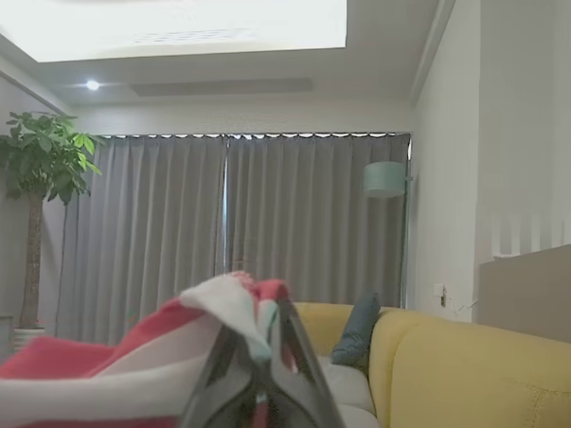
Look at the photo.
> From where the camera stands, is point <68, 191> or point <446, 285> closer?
It looks like point <446, 285> is nearer.
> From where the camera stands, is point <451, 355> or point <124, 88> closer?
It looks like point <451, 355> is nearer.
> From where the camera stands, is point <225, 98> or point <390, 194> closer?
It looks like point <390, 194> is nearer.
